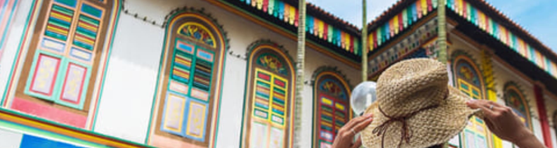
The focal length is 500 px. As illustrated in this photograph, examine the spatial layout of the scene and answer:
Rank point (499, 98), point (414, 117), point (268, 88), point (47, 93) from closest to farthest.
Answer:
point (414, 117), point (47, 93), point (268, 88), point (499, 98)

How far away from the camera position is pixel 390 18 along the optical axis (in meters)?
8.22

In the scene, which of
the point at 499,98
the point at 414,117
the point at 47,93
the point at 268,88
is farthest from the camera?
the point at 499,98

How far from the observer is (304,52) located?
8028 millimetres

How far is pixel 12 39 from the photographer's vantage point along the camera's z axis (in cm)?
568

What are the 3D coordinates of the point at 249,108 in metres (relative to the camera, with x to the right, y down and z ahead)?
(-0.41, 0.50, 7.28)

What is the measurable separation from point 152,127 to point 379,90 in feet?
17.2

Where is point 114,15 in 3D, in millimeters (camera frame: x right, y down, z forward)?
(-2096, -746, 6565)

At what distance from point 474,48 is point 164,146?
5817mm

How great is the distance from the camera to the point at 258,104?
7.41 metres

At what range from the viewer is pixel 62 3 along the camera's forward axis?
6.25 m

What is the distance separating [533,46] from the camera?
9097mm

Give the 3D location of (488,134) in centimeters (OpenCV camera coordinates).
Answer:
(364, 105, 835)

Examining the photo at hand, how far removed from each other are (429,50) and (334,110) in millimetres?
1881

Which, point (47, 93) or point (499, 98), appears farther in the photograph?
point (499, 98)

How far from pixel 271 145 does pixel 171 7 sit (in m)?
2.41

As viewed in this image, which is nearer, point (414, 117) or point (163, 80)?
point (414, 117)

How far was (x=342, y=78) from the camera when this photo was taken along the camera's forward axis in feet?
28.5

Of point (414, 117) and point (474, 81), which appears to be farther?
point (474, 81)

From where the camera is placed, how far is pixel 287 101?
7.77m

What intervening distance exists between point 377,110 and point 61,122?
4.94 meters

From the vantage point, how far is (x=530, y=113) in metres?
9.78

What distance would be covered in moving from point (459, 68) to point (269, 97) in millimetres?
3416
